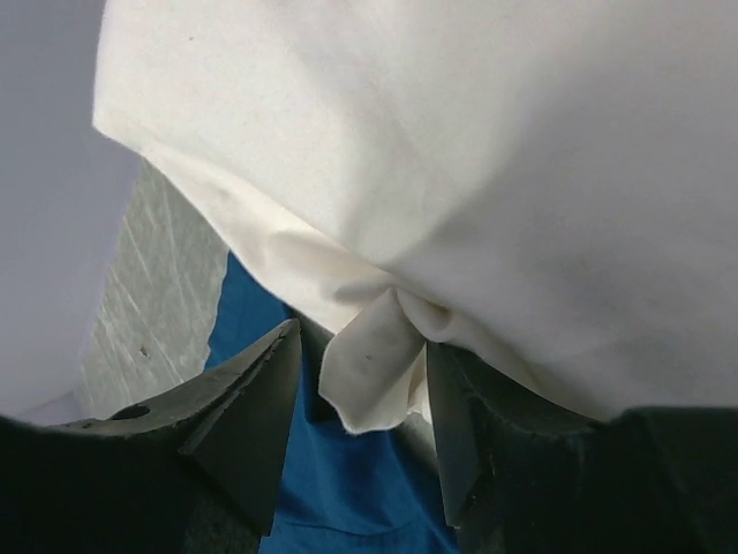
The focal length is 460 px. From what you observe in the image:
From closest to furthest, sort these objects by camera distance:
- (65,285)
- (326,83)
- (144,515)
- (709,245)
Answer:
(144,515) < (709,245) < (326,83) < (65,285)

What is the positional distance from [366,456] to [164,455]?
19.3cm

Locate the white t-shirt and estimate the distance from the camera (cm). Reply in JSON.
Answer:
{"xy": [461, 139], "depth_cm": 11.5}

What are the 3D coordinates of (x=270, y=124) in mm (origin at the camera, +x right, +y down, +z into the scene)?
(-34, -47, 141)

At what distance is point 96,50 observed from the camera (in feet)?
0.771

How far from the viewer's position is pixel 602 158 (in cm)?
10.5

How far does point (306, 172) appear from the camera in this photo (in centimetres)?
14.0

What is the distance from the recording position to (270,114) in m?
0.140

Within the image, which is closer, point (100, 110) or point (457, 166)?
point (457, 166)

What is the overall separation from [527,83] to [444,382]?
72 mm

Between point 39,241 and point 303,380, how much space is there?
273 millimetres

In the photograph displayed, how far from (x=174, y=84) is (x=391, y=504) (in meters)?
0.227

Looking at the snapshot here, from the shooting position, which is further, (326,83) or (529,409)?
(326,83)

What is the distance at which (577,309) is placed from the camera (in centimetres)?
11.9

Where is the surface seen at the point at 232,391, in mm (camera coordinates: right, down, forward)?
(-29, 23, 89)

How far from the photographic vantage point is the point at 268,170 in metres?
0.148

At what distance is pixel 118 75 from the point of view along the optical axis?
16.8 centimetres

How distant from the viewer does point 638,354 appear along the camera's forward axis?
0.118 meters
